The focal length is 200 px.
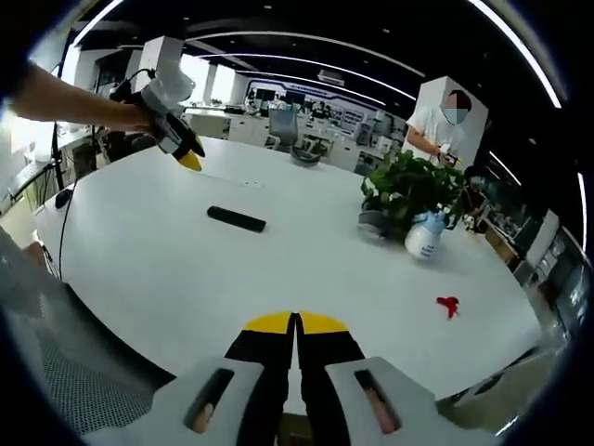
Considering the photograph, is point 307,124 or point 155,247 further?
point 307,124

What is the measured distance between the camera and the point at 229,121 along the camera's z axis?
2.590 meters

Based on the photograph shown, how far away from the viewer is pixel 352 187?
35.38 inches

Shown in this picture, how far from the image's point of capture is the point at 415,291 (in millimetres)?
390

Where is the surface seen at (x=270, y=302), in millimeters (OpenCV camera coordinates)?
(-41, 130, 302)

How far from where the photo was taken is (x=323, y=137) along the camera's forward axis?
8.421 ft

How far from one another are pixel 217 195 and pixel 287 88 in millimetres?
5737

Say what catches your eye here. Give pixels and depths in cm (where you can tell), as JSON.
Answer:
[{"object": "mesh chair", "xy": [55, 371]}, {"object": "white T-shirt", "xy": [436, 130], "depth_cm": 101.5}, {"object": "remote", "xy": [236, 220], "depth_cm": 45.8}]

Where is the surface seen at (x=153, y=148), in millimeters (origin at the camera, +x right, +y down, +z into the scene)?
(-797, -421, 829)

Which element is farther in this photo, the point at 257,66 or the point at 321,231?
the point at 257,66

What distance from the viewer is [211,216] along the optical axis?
454 millimetres

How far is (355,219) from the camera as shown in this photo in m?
0.621

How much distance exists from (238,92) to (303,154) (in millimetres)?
5635

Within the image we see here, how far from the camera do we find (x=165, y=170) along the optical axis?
62.0 cm

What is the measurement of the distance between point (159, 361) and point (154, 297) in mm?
111

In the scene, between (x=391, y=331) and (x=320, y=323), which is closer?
(x=320, y=323)

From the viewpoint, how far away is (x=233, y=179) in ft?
2.168

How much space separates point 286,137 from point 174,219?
213.4 cm
